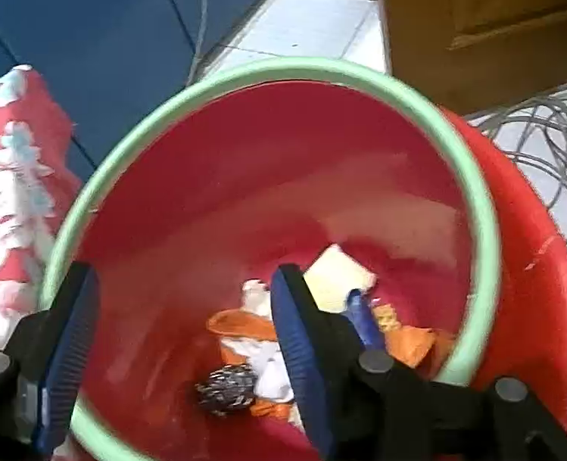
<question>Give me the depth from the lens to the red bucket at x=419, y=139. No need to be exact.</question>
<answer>25 centimetres from the camera.</answer>
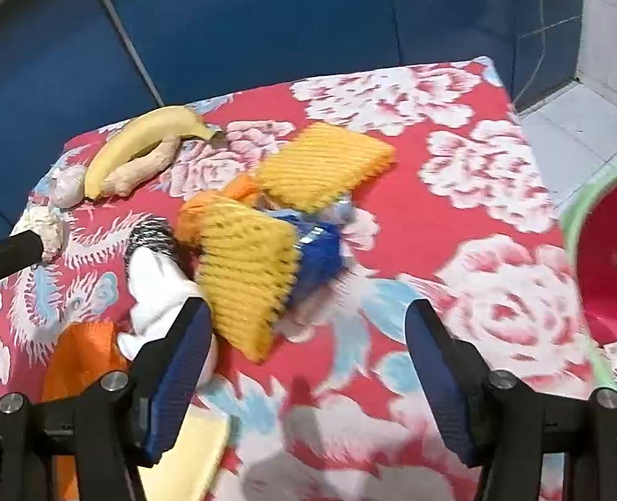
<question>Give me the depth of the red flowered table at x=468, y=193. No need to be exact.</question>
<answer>24 centimetres from the camera.</answer>
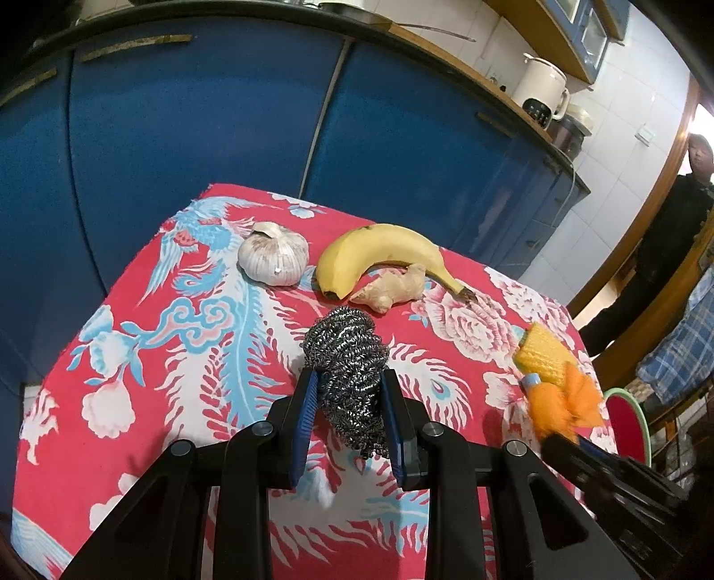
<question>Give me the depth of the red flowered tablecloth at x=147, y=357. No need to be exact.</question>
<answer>13 centimetres from the camera.</answer>
